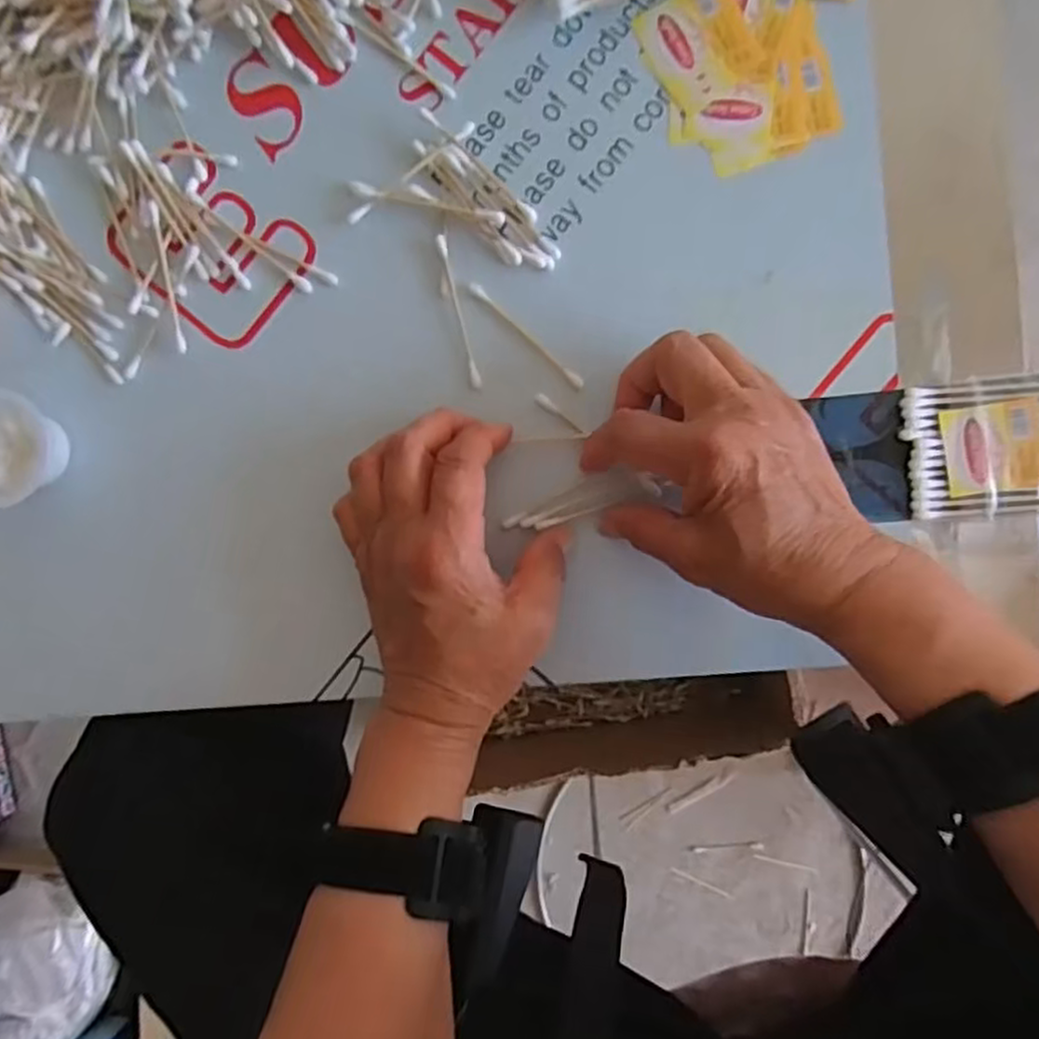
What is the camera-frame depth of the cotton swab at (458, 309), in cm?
34.7
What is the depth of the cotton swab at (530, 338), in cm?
34.6
